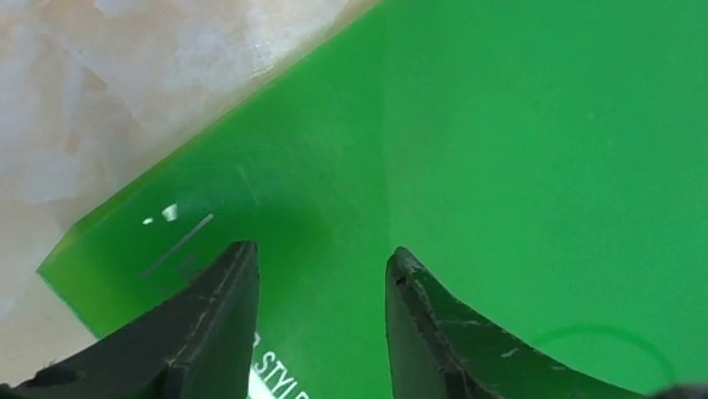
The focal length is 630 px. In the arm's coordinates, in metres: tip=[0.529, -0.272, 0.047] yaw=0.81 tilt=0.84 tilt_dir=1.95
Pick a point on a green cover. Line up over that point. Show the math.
Green cover: pixel (525, 130)
Spot straight below the gripper: (279, 244)
Gap right in the image ≈ 0.084 m
Gap up in the image ≈ 0.029 m
Image right, in the arm's axes = (cos(yaw), sin(yaw)) = (cos(0.81), sin(0.81)) = (0.689, 0.724)
Image up, in the arm's axes = (-sin(yaw), cos(yaw)) = (-0.724, 0.689)
Move = gap right * image right + gap up * image up = 0.084 * (0.689, 0.724) + 0.029 * (-0.724, 0.689) = (0.037, 0.081) m
Goal = tip + move = (0.529, -0.272) + (0.037, 0.081) = (0.566, -0.191) m
Length of the move = sqrt(0.037^2 + 0.081^2) = 0.089 m
Lined up before the move (within 0.02 m)? 0.089 >= 0.02, so no
